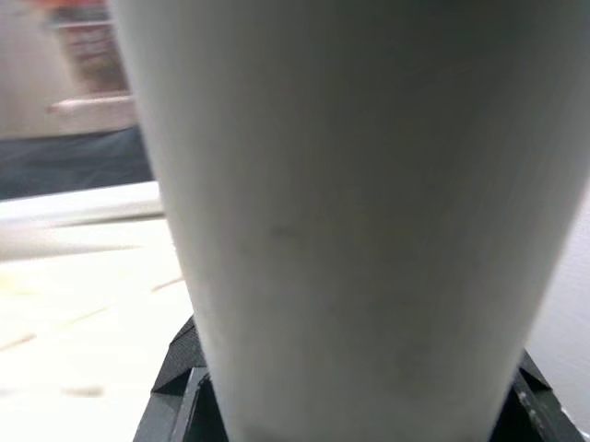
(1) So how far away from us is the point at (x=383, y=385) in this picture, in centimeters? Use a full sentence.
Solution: Along the camera's viewing axis, the point at (x=383, y=385) is 6.1 cm out.
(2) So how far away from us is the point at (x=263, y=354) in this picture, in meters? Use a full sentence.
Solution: The point at (x=263, y=354) has a depth from the camera of 0.061 m.
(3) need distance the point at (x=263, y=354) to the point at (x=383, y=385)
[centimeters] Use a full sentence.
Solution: The distance of the point at (x=263, y=354) from the point at (x=383, y=385) is about 2.0 cm.
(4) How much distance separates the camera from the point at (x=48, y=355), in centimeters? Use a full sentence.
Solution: The distance from the camera to the point at (x=48, y=355) is 26.4 cm.
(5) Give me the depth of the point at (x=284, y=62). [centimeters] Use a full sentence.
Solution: The range from the camera to the point at (x=284, y=62) is 4.4 cm.
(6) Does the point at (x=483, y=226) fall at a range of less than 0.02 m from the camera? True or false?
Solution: False
